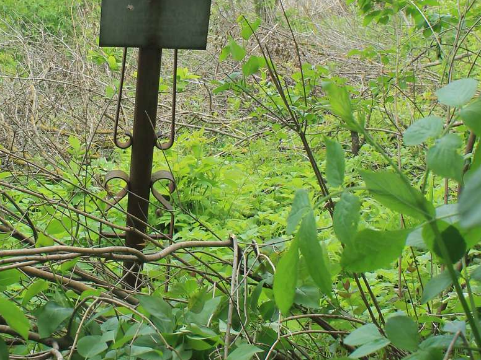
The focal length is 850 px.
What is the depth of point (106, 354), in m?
1.217
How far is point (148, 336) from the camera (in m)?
1.237
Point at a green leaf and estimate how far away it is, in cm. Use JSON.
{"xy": [313, 253], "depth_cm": 91.7}
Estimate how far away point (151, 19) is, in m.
2.172
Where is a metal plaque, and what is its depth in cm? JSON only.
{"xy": [154, 18], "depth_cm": 217.3}
